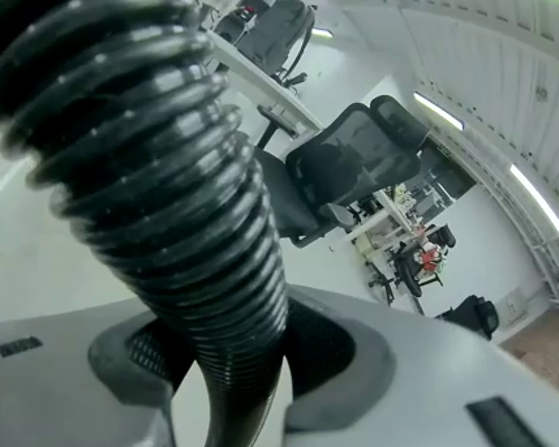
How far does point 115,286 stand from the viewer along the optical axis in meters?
0.560

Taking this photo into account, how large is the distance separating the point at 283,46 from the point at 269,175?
2.105 feet

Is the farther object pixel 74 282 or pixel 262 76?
pixel 262 76

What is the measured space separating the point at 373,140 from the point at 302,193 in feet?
1.524

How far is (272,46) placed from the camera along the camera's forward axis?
0.714 meters

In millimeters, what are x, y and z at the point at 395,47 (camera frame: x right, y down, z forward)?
(2437, -3209, 2735)

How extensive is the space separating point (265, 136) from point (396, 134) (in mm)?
676

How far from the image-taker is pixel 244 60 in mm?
662

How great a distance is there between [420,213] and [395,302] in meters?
1.599

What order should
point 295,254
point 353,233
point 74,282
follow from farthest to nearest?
point 353,233, point 295,254, point 74,282

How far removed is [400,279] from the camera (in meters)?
2.383

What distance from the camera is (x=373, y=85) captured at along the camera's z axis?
3254mm

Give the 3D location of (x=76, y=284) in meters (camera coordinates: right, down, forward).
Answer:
(-0.660, 0.242, 0.448)

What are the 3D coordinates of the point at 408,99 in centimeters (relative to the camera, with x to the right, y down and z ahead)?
(294.6, -253.0, 352.9)

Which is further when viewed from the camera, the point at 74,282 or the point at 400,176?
the point at 400,176

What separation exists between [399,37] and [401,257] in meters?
3.608

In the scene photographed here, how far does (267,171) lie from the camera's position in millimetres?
911

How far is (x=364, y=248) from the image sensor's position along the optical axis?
2.839 meters

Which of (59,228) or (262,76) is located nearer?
(59,228)

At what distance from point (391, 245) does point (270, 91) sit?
273.2 cm

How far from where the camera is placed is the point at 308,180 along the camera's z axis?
1.071m

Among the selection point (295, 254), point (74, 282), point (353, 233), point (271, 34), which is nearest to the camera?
point (74, 282)

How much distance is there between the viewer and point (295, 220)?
32.33 inches
